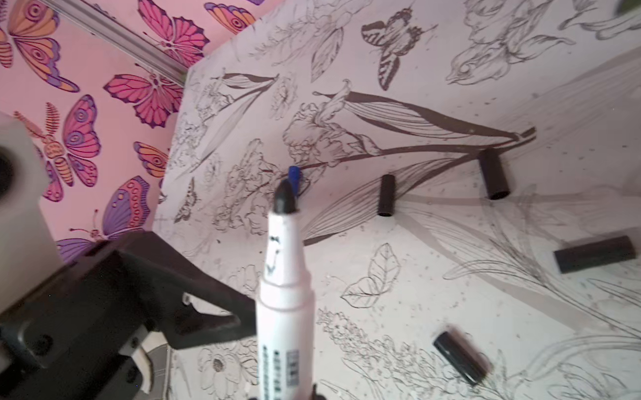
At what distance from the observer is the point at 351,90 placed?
15.27 inches

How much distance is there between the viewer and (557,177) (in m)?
0.239

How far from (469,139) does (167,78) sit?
71.9 centimetres

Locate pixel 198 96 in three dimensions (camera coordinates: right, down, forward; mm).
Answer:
(-250, -193, 664)

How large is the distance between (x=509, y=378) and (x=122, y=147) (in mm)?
757

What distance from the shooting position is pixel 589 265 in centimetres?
20.9

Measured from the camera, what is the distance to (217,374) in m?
0.400

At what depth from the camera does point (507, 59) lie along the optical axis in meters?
0.286

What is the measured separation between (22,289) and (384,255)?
0.831 ft

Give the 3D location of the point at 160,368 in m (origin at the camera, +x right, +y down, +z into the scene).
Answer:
(-0.253, 0.249, 0.479)

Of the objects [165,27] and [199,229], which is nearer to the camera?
[199,229]

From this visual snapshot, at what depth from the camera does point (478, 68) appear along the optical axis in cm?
29.9

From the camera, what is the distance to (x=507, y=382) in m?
0.220

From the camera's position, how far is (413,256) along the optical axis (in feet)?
0.934

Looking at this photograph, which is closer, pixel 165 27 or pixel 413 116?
pixel 413 116

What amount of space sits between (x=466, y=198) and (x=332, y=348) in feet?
0.555

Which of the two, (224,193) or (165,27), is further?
(165,27)
